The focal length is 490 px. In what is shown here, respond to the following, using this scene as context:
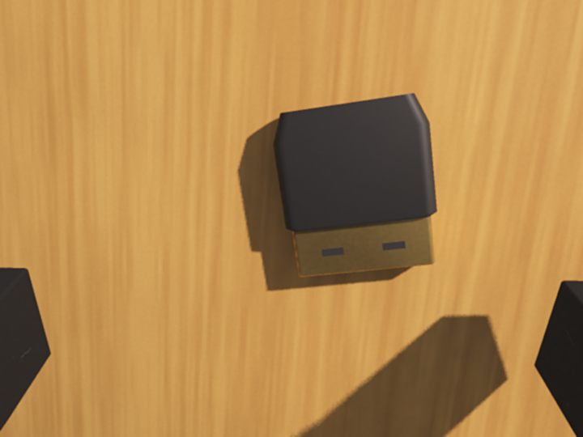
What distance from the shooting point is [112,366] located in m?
0.124

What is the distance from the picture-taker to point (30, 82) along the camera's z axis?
0.110m

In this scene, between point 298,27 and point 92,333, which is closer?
point 298,27

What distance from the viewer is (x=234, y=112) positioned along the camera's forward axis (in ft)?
0.346

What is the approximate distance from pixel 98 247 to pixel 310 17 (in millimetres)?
71

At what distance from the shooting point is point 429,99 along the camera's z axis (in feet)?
0.327

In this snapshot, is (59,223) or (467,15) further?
(59,223)

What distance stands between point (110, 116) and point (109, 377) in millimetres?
65

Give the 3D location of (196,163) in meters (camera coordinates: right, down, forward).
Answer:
(-0.021, -0.012, 0.109)

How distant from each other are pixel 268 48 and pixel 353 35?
0.69 inches

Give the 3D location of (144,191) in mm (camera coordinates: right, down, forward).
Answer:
(-34, -6, 112)

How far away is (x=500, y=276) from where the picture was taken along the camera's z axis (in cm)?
10.6

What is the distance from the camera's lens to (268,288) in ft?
0.373

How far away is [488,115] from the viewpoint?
9.9 cm

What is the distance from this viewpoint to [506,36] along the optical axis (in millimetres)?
95

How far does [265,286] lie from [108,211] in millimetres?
40
